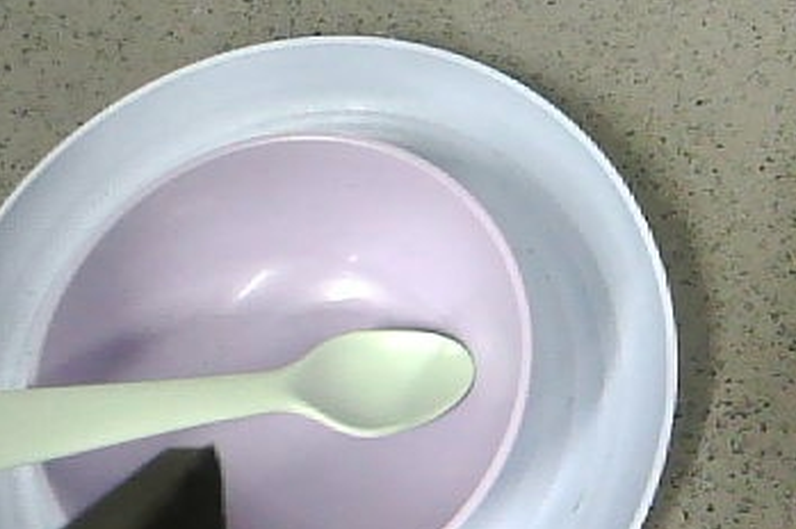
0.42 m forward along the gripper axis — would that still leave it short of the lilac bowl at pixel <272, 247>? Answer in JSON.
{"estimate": false}

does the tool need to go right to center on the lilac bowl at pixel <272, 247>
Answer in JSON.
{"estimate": false}

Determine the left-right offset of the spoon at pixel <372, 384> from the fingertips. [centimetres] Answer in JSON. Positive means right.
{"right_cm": -4.9}

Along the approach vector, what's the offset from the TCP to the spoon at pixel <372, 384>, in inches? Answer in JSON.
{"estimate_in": 7.7}

